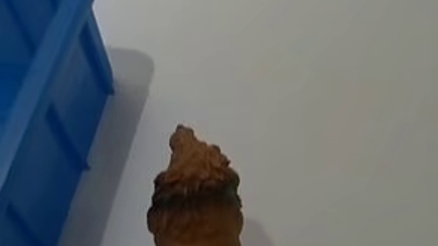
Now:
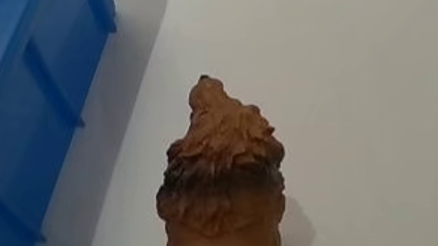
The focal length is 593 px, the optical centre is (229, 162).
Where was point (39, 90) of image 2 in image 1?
[56, 141]
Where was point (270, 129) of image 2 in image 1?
[227, 161]
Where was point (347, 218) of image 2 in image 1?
[298, 234]
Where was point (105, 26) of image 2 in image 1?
[105, 90]
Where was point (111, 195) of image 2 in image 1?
[112, 223]
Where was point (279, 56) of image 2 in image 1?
[244, 110]
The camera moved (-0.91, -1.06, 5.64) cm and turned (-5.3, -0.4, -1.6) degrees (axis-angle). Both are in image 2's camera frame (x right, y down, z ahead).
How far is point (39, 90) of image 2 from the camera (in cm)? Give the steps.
Match in image 1: (56, 141)
Lens distortion: small
Without the rotation = (56, 141) rotated by (5.3, 0.4, 1.6) degrees = (61, 81)
Disparity in x = 61 − 39 = 22 px
Pixels from centre = 61 − 229 = -168 px
Depth = (focal length × move right − pixels from centre × move ahead) / disparity = (593 × (-0.91) − (-168) × 5.64) / 22 = (-539.63 − (-947.52)) / 22 = 407.89 / 22 = 18.5 cm
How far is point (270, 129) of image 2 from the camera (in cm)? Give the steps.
Match in image 1: (227, 161)
Lens distortion: small
Without the rotation = (227, 161) rotated by (5.3, 0.4, 1.6) degrees = (232, 106)
Disparity in x = 232 − 270 = -38 px
Pixels from centre = 232 − 229 = 3 px
Depth = (focal length × move right − pixels from centre × move ahead) / disparity = (593 × (-0.91) − 3 × 5.64) / (-38) = (-539.63 − 16.92) / (-38) = -556.55 / (-38) = 14.6 cm
